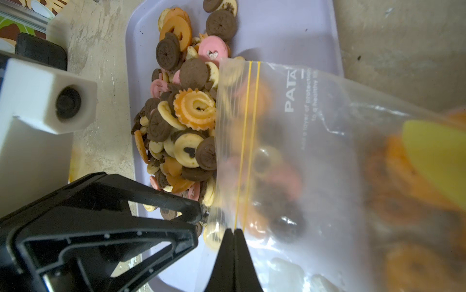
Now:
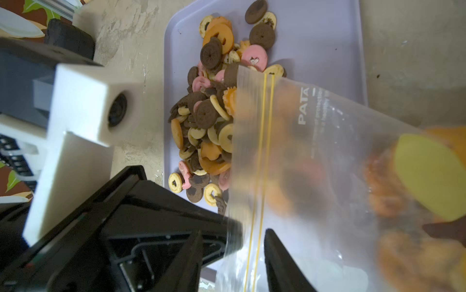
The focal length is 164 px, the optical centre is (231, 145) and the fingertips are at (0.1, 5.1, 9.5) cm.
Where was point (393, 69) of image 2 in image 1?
[377, 47]
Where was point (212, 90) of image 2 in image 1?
[167, 95]
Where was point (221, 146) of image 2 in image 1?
[179, 161]
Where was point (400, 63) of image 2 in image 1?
[385, 39]
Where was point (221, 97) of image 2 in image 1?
[172, 102]
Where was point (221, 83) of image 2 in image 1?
[179, 85]
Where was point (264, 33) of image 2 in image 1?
[222, 21]
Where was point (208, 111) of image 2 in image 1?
[161, 121]
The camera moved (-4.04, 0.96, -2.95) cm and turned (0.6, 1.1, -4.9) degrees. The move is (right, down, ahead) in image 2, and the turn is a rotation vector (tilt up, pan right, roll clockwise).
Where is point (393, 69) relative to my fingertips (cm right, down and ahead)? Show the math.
Match in image 1: (377, 47)
Lens distortion: small
With the camera's turn undone = (377, 47) rotated by (-0.6, -1.1, 4.9) degrees = (378, 63)
Disparity in x = 378 - 393 = -15 px
Pixels from centre = 378 - 231 = 147 px
Depth = (focal length * move right - pixels from centre * move ahead) / disparity = (164 * (-4.04) - 147 * (-2.95)) / (-15) = (-662.56 - (-433.65)) / (-15) = -228.91 / (-15) = 15.3 cm
Right of the camera ~ 15.2 cm
Down from the camera ~ -6.6 cm
From the fingertips = (right, down, depth) - fingertips = (15.2, -6.6, 15.3) - (0.1, 5.1, 9.5) = (15.1, -11.7, 5.8) cm
Would closing now pinch that exact spot? no
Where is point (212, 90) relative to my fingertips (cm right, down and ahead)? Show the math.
Match in image 1: (167, 95)
Lens distortion: small
With the camera's turn undone = (167, 95) rotated by (-0.6, -1.1, 4.9) degrees = (168, 91)
Disparity in x = 168 - 212 = -44 px
Pixels from centre = 168 - 231 = -63 px
Depth = (focal length * move right - pixels from centre * move ahead) / disparity = (164 * (-4.04) - (-63) * (-2.95)) / (-44) = (-662.56 - 185.85) / (-44) = -848.41 / (-44) = 19.3 cm
Right of the camera ~ -2.2 cm
Down from the camera ~ -6.0 cm
From the fingertips = (right, down, depth) - fingertips = (-2.2, -6.0, 19.3) - (0.1, 5.1, 9.5) = (-2.3, -11.1, 9.8) cm
Would closing now pinch that exact spot? no
